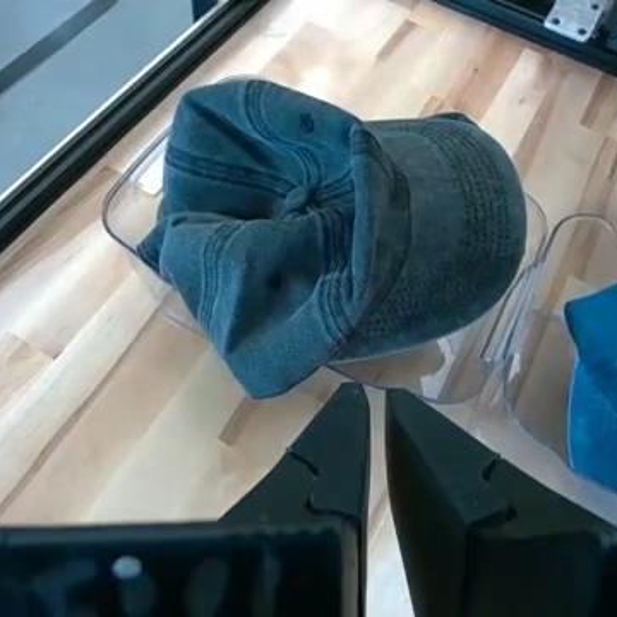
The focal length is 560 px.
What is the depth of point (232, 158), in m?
0.319
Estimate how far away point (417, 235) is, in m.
0.295
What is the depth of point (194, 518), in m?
0.353
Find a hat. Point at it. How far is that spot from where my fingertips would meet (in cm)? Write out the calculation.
Where the fingertips would meet: pixel (383, 411), depth ≈ 11.0 cm
Hat: pixel (333, 245), depth ≈ 27.8 cm
Ahead = object depth - fingertip depth = 27.8 - 11.0 = 16.8 cm
Right of the fingertips ≈ -0.9 cm
Down from the fingertips ≈ -5.3 cm
Total distance = √(ahead² + right² + down²) = √(16.8² + (-0.9)² + (-5.3)²) = 17.6 cm
